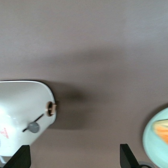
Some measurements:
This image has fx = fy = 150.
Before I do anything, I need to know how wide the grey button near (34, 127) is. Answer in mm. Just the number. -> 22
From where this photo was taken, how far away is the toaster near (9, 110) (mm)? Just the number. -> 278
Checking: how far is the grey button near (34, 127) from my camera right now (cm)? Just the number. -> 29.8
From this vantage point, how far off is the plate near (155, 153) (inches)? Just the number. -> 15.3
